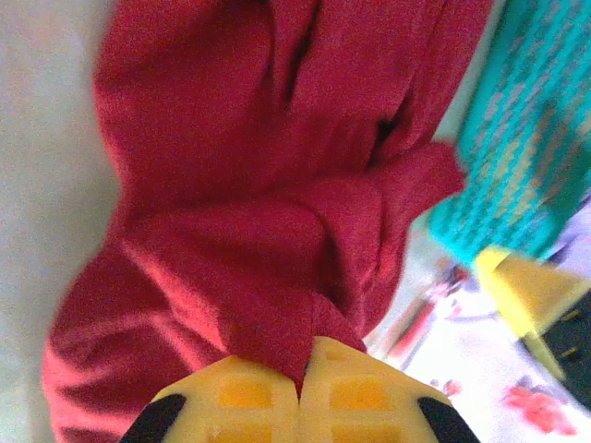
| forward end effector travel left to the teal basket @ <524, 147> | 20.9 cm |
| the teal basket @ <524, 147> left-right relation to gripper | right |
